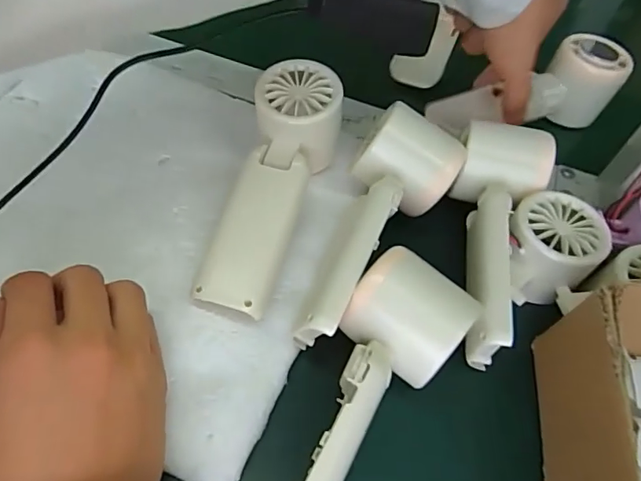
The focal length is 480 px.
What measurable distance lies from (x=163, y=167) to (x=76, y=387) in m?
0.17

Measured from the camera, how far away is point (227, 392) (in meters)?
0.24

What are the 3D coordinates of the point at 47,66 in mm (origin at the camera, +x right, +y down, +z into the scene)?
(-203, -129, 355)

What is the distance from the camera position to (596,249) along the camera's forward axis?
0.28 metres

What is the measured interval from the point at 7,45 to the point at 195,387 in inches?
6.76

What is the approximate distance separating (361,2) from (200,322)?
197 millimetres

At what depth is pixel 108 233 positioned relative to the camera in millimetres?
284

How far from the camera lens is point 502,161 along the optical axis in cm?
31.4

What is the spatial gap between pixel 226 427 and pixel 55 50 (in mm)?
184

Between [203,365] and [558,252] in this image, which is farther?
[558,252]

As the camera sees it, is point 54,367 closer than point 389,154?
Yes

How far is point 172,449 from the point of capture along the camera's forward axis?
228mm

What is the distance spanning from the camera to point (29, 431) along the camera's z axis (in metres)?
0.18

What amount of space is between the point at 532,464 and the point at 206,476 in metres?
0.16

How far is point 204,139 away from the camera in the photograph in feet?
1.12

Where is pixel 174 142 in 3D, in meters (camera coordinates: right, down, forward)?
(-0.102, -0.068, 0.335)

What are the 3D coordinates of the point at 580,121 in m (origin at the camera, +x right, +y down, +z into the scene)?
(0.210, -0.097, 0.402)

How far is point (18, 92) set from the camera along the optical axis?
1.127 feet

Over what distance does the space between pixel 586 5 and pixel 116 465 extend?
2.333 ft

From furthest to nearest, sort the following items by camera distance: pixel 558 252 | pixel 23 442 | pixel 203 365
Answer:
1. pixel 558 252
2. pixel 203 365
3. pixel 23 442

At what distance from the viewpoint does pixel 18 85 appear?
13.55 inches

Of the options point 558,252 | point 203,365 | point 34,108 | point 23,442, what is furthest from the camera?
point 34,108

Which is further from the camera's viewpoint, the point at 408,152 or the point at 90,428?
the point at 408,152
